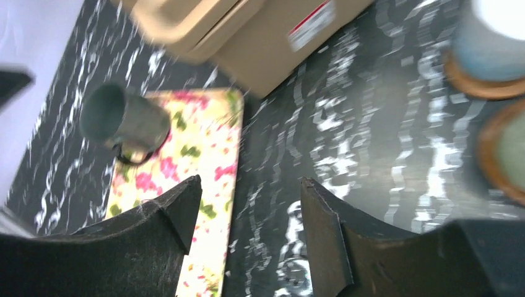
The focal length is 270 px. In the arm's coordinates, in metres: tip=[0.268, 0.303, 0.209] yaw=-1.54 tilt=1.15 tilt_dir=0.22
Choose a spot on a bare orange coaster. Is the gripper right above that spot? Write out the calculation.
Bare orange coaster: at (491, 135)
Where the gripper would land: (316, 200)
Offset right in the image: about 0.177 m
Offset up in the image: about 0.057 m
Image right, in the arm's axes = (cos(yaw), sin(yaw)) = (cos(-1.54), sin(-1.54)) = (0.031, -1.000)
Image up, in the arm's axes = (-sin(yaw), cos(yaw)) = (1.000, 0.031)
Move = offset right * image right + offset up * image up = 0.177 * (0.031, -1.000) + 0.057 * (1.000, 0.031) = (0.062, -0.175) m
Goal = tip + move = (0.268, 0.303) + (0.062, -0.175) = (0.330, 0.128) m
Length of the move = sqrt(0.062^2 + (-0.175)^2) = 0.186 m
Lined up (within 0.02 m)? 0.186 >= 0.02, so no
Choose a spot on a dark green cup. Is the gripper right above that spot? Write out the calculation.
Dark green cup: at (124, 122)
Where the gripper would land: (316, 200)
Offset right in the image: about -0.213 m
Offset up in the image: about 0.098 m
Image right, in the arm's axes = (cos(yaw), sin(yaw)) = (cos(-1.54), sin(-1.54)) = (0.031, -1.000)
Image up, in the arm's axes = (-sin(yaw), cos(yaw)) = (1.000, 0.031)
Move = offset right * image right + offset up * image up = -0.213 * (0.031, -1.000) + 0.098 * (1.000, 0.031) = (0.091, 0.216) m
Goal = tip + move = (0.268, 0.303) + (0.091, 0.216) = (0.359, 0.519) m
Length of the move = sqrt(0.091^2 + 0.216^2) = 0.234 m
Lined up (within 0.02 m)? 0.234 >= 0.02, so no
